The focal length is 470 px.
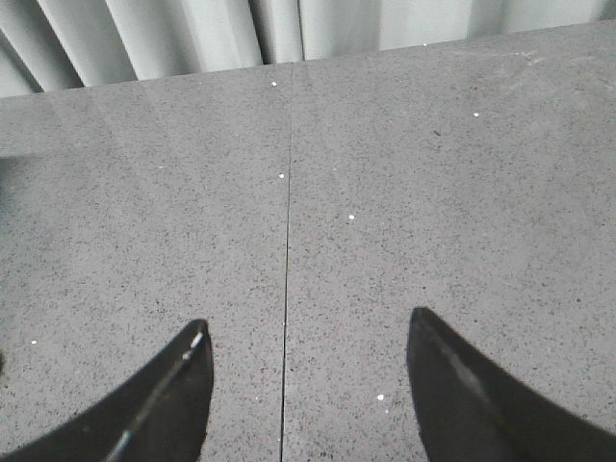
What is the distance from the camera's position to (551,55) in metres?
0.601

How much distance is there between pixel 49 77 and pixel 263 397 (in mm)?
601

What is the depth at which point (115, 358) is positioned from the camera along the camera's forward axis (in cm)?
39.9

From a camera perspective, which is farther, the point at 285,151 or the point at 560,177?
the point at 285,151

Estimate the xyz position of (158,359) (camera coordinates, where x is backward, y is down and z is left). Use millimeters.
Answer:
(-92, 27, 28)

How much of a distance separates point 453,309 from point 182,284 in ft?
0.793

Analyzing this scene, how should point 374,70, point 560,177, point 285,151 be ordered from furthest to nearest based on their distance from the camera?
point 374,70 → point 285,151 → point 560,177

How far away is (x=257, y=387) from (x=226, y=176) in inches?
9.77

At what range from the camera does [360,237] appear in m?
0.451

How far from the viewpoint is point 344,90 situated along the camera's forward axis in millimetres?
611

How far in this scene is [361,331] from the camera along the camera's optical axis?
0.386m

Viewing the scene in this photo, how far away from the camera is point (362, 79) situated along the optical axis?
2.040ft

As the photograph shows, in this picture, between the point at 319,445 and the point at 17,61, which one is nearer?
the point at 319,445

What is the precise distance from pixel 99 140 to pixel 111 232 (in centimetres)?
17.2

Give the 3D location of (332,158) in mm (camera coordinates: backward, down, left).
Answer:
(-530, -69, -31)

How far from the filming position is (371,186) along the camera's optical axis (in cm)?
49.3

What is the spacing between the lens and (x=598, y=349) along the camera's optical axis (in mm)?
352

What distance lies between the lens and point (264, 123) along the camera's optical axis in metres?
0.588

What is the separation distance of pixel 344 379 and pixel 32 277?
1.061ft

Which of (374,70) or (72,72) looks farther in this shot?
(72,72)

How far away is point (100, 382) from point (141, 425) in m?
0.361

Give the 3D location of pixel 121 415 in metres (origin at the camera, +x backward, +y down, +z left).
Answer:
(-0.073, 0.030, 0.028)

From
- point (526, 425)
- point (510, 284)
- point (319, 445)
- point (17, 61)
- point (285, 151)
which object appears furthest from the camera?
point (17, 61)
